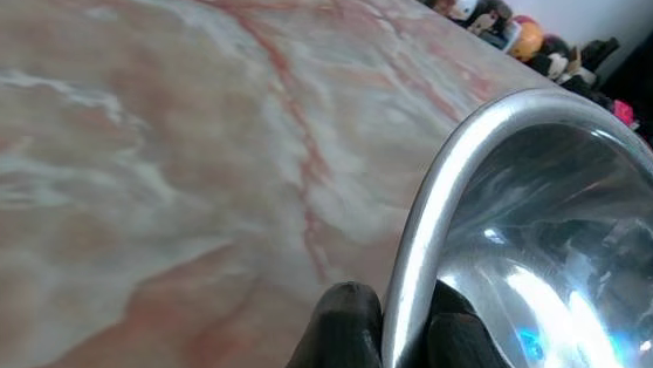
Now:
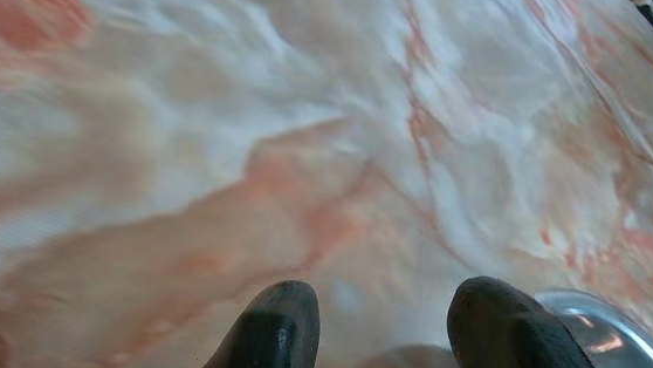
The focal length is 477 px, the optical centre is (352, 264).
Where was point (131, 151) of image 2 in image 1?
[10, 315]
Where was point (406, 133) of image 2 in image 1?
[300, 245]
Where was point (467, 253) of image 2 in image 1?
hidden
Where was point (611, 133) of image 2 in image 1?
hidden
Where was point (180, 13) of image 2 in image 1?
[71, 185]
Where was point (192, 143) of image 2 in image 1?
[73, 296]
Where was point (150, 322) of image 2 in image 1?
out of view
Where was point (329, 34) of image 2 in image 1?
[220, 173]
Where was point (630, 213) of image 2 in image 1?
hidden
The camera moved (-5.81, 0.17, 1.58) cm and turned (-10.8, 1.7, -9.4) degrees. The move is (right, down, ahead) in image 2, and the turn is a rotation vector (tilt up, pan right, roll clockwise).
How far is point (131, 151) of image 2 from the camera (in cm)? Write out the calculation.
Same point in image 1: (10, 315)
Lens distortion: small
Without the rotation = (10, 315) rotated by (10.8, -1.7, 9.4) degrees = (-11, 166)
Parallax in x = -11 - 131 = -142 px
Pixels from centre = -11 - 352 = -363 px
Depth = (focal length · move right - pixels from centre · move ahead) / parallax = (477 · (-5.81) - (-363) · 1.58) / (-142) = (-2771.37 - (-573.54)) / (-142) = -2197.83 / (-142) = 15.5 cm
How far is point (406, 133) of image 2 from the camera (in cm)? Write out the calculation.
Same point in image 1: (300, 245)
Lens distortion: small
Without the rotation = (300, 245) rotated by (10.8, -1.7, 9.4) degrees = (295, 144)
Parallax in x = 295 - 406 = -111 px
Pixels from centre = 295 - 352 = -57 px
Depth = (focal length · move right - pixels from centre · move ahead) / parallax = (477 · (-5.81) - (-57) · 1.58) / (-111) = (-2771.37 - (-90.06)) / (-111) = -2681.31 / (-111) = 24.2 cm
